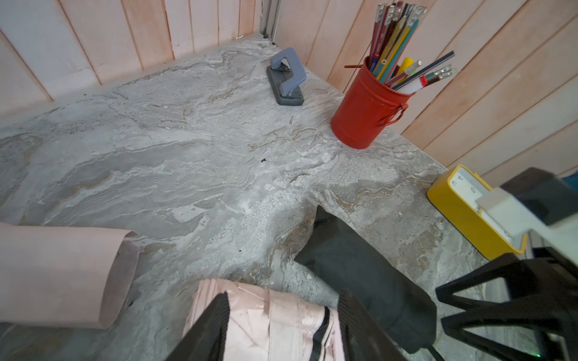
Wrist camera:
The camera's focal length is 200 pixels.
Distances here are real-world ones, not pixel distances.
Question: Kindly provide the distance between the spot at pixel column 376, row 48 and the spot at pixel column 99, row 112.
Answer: About 40.1 centimeters.

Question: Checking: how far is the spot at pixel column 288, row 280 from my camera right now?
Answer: About 23.4 centimeters.

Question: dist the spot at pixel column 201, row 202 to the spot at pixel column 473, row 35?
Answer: About 54.7 centimeters.

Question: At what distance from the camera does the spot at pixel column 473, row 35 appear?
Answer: About 37.4 centimeters.

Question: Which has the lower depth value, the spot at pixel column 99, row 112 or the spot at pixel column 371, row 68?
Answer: The spot at pixel column 99, row 112.

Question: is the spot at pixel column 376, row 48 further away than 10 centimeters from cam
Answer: Yes.

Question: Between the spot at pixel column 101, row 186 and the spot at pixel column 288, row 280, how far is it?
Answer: About 23.5 centimeters.

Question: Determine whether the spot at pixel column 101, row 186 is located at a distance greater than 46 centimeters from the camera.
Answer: No.

